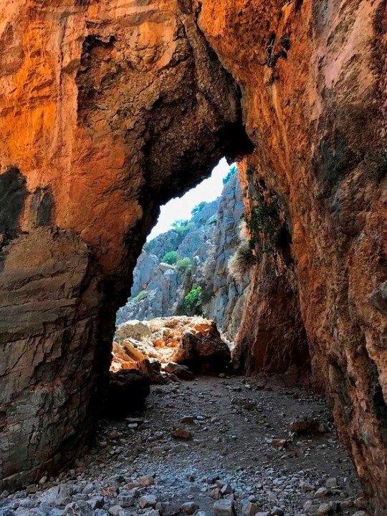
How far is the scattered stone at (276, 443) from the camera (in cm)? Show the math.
Endpoints: (268, 442), (288, 443)
Physical size ≈ 33.6 cm
Apparent size = √((288 - 268)² + (443 - 442)²) = 20 px
Focal length ≈ 380 px
Distance from the camera = focal length · physical size / apparent size = 380 · 33.6 / 20 = 638.4 cm
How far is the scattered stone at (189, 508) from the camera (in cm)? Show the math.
Endpoints: (180, 508), (198, 508)
Physical size ≈ 19.9 cm
Apparent size = 198 - 180 = 18 px
Distance from the camera = focal length · physical size / apparent size = 380 · 19.9 / 18 = 420.1 cm
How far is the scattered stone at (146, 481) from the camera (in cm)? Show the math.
Endpoints: (137, 483), (154, 479)
Physical size ≈ 23.0 cm
Apparent size = √((154 - 137)² + (483 - 479)²) = 17 px
Distance from the camera = focal length · physical size / apparent size = 380 · 23.0 / 17 = 514.1 cm
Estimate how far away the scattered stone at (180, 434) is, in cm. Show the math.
Endpoints: (172, 432), (192, 436)
Physical size ≈ 37.7 cm
Apparent size = √((192 - 172)² + (436 - 432)²) = 20 px
Distance from the camera = focal length · physical size / apparent size = 380 · 37.7 / 20 = 716.3 cm
